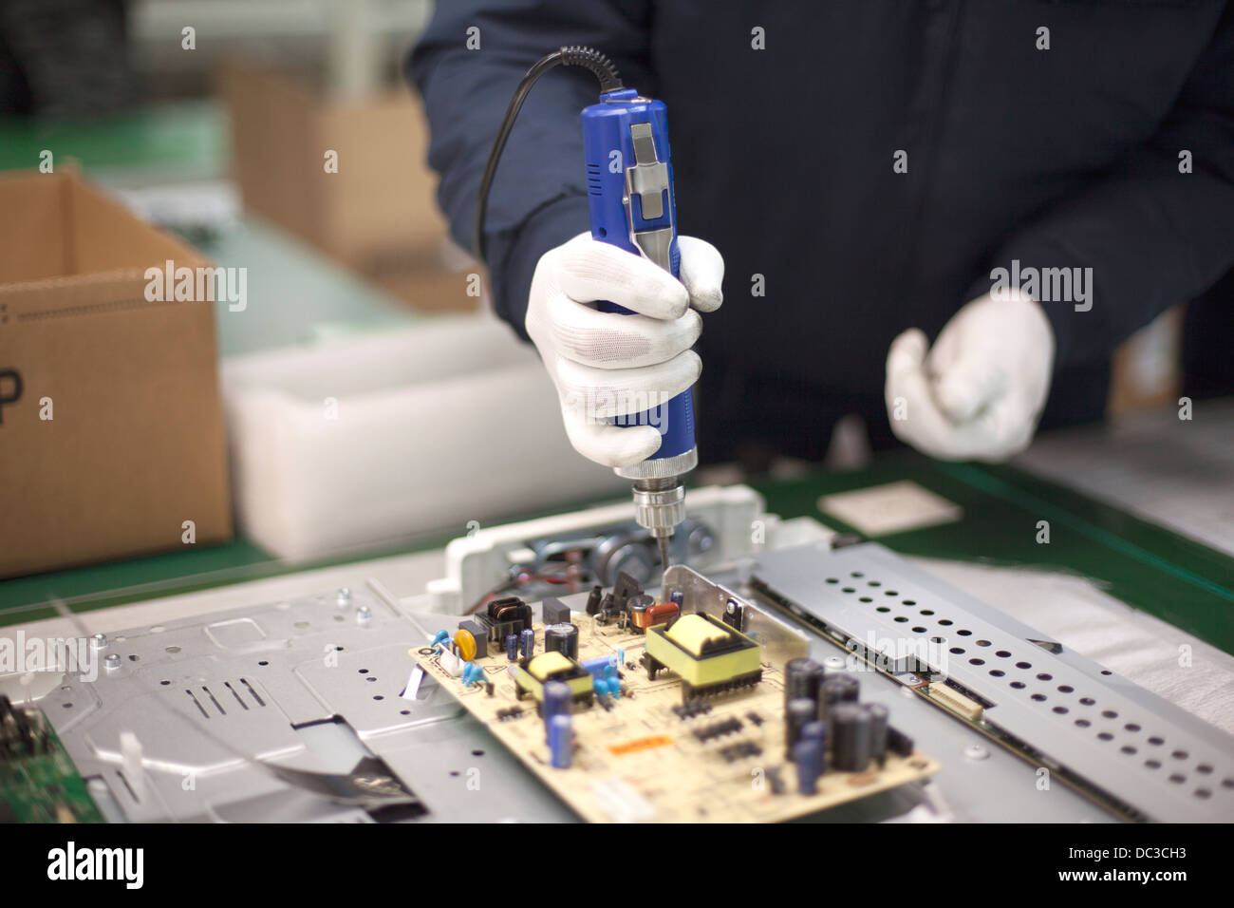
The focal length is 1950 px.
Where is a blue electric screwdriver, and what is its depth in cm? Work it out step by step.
Position in the image: (638, 233)
Edge pixels: (583, 47), (667, 562)
Size in the image = √((667 - 583)² + (562 - 47)²) = 522 px
Actual size ≈ 21.8 cm
Depth = focal length · actual size / size in the image = 1950 · 21.8 / 522 = 81.4 cm
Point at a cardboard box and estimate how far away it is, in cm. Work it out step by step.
Position in the image: (363, 177)
Edge pixels: (222, 85), (442, 238)
Size in the image = √((442 - 222)² + (238 - 85)²) = 268 px
Actual size ≈ 24.9 cm
Depth = focal length · actual size / size in the image = 1950 · 24.9 / 268 = 181.2 cm
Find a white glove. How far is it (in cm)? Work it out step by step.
Position in the image: (620, 342)
Edge pixels: (595, 461), (637, 255)
Size in the image = √((637 - 595)² + (461 - 255)²) = 210 px
Actual size ≈ 9.1 cm
Depth = focal length · actual size / size in the image = 1950 · 9.1 / 210 = 84.5 cm
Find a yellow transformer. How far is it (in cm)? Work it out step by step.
Position in the image: (703, 655)
Edge pixels: (646, 644), (761, 668)
Size in the image = √((761 - 646)² + (668 - 644)²) = 117 px
Actual size ≈ 4.8 cm
Depth = focal length · actual size / size in the image = 1950 · 4.8 / 117 = 80.0 cm
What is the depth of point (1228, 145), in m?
1.099
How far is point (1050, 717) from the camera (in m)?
0.810
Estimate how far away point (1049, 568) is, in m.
1.008
